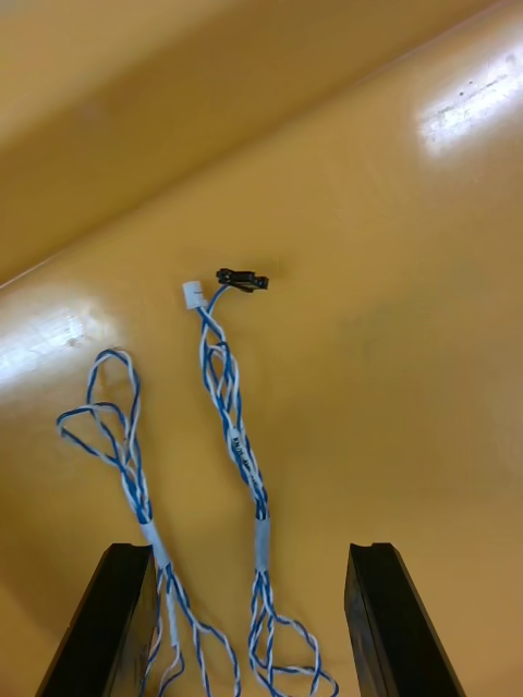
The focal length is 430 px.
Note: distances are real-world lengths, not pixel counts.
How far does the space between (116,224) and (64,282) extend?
24 millimetres

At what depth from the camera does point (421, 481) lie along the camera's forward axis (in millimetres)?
148

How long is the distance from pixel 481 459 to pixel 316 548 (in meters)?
0.065

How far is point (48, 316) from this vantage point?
13.6 cm

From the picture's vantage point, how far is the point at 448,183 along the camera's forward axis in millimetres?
126

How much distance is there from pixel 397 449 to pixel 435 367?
3.0 centimetres

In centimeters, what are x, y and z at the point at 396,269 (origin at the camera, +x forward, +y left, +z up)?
(13.1, -4.4, 2.4)

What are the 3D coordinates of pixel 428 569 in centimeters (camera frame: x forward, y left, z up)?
(15.6, -6.5, -8.1)

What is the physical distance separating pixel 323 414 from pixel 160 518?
0.068m

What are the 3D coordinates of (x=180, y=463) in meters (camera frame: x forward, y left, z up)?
(0.146, 0.024, -0.039)

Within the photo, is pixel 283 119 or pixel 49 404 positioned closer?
pixel 283 119

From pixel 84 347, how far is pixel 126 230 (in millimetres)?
40

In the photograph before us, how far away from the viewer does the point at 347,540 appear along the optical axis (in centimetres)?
15.3

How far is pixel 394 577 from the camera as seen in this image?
0.297 ft

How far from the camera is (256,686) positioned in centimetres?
16.9

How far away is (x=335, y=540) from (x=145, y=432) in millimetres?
78

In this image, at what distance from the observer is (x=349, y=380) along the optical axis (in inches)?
5.49

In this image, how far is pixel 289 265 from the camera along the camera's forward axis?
13.1 centimetres

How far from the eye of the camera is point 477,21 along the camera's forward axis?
11.6cm

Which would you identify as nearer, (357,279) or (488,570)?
(357,279)
